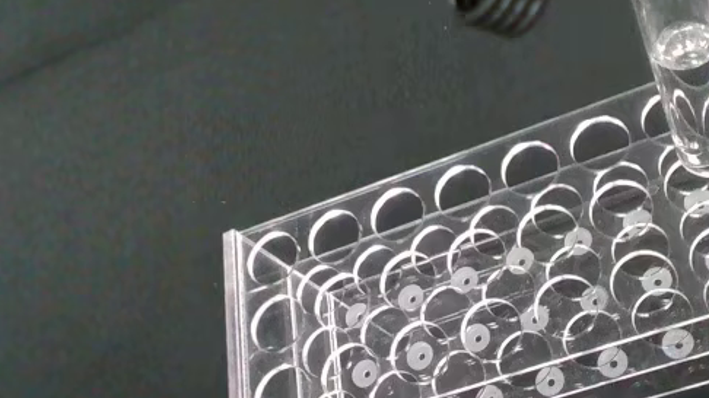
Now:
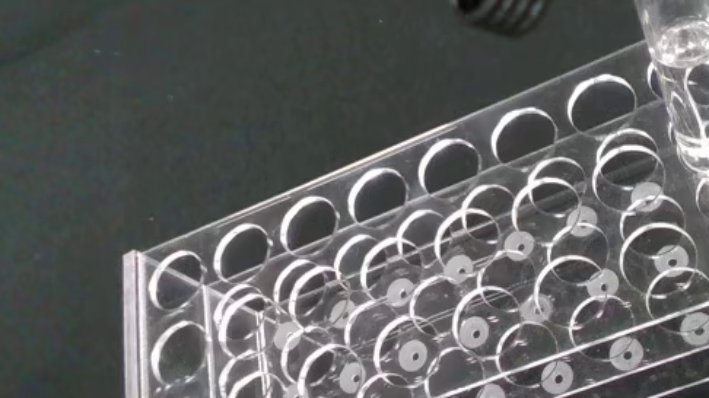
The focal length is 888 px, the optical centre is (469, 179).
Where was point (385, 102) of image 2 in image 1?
[449, 105]
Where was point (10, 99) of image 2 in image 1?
[83, 85]
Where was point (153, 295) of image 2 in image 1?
[251, 271]
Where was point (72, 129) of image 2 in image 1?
[144, 116]
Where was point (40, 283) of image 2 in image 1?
[114, 259]
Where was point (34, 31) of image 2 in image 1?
[106, 22]
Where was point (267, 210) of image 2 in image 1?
[357, 199]
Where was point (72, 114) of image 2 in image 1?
[144, 102]
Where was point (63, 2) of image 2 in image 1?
out of view
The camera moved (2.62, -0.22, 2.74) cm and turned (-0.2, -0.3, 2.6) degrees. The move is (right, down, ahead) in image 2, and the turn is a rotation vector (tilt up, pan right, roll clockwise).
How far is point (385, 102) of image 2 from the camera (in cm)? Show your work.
In image 1: (449, 105)
Lens distortion: small
Without the rotation = (449, 105) rotated by (0.2, 0.3, -2.6) degrees = (450, 103)
Disparity in x = 450 - 385 = 65 px
Pixels from centre = 450 - 469 = -19 px
Depth = (focal length · move right - pixels from centre · move ahead) / disparity = (888 · 2.62 - (-19) · 2.74) / 65 = (2326.56 - (-52.06)) / 65 = 2378.62 / 65 = 36.6 cm
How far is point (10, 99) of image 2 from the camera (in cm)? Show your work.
In image 1: (83, 85)
Lens distortion: small
Without the rotation = (83, 85) rotated by (0.2, 0.3, -2.6) degrees = (84, 100)
Disparity in x = 84 - 10 = 74 px
Pixels from centre = 84 - 469 = -385 px
Depth = (focal length · move right - pixels from centre · move ahead) / disparity = (888 · 2.62 - (-385) · 2.74) / 74 = (2326.56 - (-1054.9)) / 74 = 3381.46 / 74 = 45.7 cm
